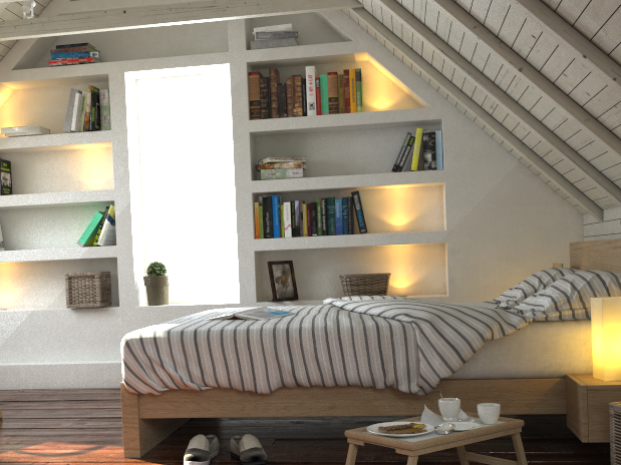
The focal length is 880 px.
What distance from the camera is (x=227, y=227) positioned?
5.20 meters

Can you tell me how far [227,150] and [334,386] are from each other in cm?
251

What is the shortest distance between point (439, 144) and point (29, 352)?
8.51 feet

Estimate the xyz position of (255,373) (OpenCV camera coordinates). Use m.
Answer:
(-0.19, 0.48, 2.96)

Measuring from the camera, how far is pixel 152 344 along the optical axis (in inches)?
118

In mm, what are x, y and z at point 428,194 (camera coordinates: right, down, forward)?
(651, -204, 4973)

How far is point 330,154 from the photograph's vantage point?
198 inches

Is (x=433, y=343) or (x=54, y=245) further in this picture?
(x=54, y=245)

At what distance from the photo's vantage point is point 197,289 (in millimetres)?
5184

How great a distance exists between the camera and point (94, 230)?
5036 mm

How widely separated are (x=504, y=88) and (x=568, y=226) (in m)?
1.32

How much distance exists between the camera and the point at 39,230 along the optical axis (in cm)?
521

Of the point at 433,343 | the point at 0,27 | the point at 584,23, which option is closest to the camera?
the point at 584,23

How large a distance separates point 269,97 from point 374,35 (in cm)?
65

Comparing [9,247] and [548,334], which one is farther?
[9,247]

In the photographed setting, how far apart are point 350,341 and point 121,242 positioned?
7.77ft

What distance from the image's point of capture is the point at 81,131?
16.5 feet

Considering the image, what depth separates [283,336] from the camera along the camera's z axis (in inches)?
116

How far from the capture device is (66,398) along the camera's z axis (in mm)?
4501

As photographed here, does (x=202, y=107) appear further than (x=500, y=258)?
Yes

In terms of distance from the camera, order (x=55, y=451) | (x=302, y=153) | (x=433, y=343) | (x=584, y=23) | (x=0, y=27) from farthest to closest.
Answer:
(x=302, y=153)
(x=0, y=27)
(x=55, y=451)
(x=433, y=343)
(x=584, y=23)

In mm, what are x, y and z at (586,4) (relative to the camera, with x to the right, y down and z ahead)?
(677, -559, 2275)

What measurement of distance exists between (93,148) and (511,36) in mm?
2941
